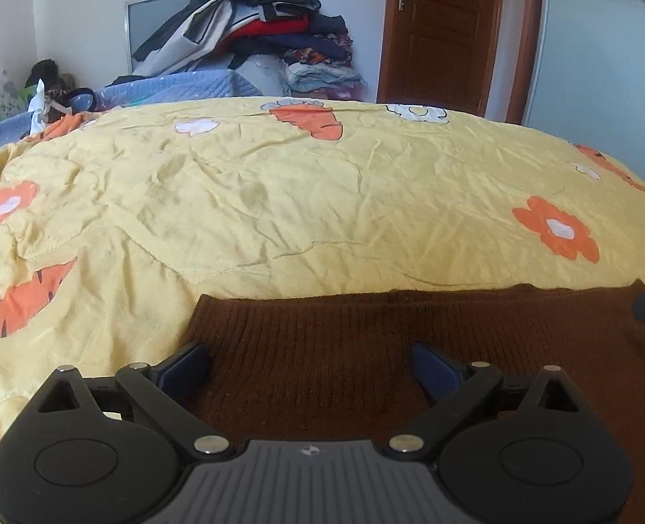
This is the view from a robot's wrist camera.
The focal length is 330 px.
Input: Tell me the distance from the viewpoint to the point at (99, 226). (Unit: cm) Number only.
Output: 20.8
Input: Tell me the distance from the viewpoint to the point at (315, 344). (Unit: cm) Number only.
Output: 14.3
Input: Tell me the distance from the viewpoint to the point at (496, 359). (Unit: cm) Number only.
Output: 13.7
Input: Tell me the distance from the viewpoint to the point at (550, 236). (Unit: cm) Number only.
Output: 23.9
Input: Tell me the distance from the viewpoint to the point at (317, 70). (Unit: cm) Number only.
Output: 162.7
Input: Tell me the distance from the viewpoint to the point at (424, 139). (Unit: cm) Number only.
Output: 37.5
